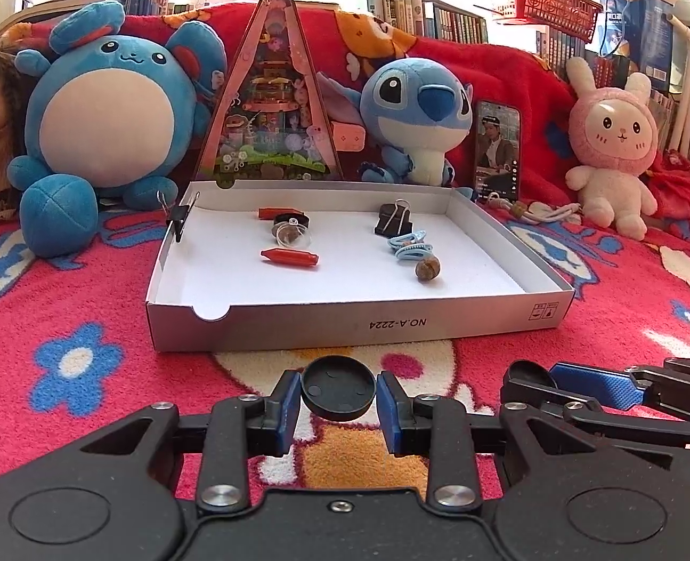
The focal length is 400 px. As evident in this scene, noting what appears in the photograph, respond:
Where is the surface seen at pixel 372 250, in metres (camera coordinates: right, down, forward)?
(0.025, -0.027, 0.357)

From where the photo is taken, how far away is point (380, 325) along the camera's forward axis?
23.7 centimetres

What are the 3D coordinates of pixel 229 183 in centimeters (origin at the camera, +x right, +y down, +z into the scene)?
(-12.0, -10.2, 39.5)

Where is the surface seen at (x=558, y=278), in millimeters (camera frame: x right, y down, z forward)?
(173, -2, 290)

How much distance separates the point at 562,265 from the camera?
0.39m

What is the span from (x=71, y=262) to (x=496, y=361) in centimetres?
34.0

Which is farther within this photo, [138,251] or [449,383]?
[138,251]

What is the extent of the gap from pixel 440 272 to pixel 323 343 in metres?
0.15

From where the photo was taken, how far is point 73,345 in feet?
0.67

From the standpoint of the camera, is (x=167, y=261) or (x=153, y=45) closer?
(x=167, y=261)

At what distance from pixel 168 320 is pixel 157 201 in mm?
240

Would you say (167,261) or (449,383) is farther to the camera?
(167,261)

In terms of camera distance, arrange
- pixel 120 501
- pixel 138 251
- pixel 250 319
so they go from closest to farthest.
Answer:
pixel 120 501 → pixel 250 319 → pixel 138 251

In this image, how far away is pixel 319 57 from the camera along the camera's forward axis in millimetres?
476

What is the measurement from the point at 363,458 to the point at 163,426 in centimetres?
11.8

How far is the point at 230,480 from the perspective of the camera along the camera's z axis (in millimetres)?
64

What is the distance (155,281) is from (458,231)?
0.32 meters

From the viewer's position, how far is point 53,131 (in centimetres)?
29.2

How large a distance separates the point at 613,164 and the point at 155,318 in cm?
65.5

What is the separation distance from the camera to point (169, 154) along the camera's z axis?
1.261ft

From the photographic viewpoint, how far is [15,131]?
31.0 cm

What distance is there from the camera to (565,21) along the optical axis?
52.0cm

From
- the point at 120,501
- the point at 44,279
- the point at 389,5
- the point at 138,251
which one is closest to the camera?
the point at 120,501
